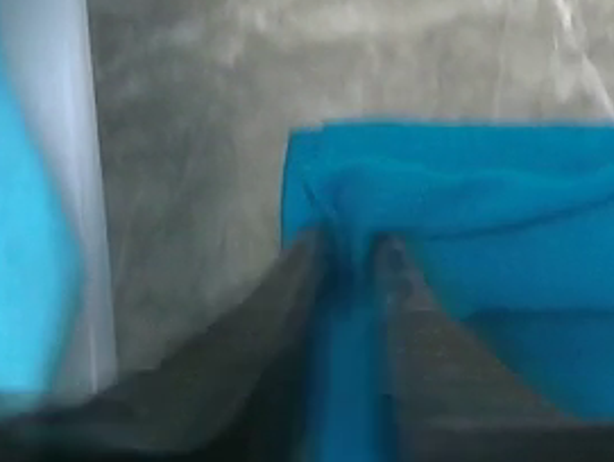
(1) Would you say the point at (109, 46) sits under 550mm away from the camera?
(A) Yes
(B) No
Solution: (A)
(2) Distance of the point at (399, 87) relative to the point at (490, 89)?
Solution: 25mm
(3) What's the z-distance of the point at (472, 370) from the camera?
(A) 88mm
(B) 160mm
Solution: (A)
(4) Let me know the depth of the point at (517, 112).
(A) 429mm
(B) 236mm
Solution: (B)
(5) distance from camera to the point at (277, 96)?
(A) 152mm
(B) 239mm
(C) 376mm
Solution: (B)
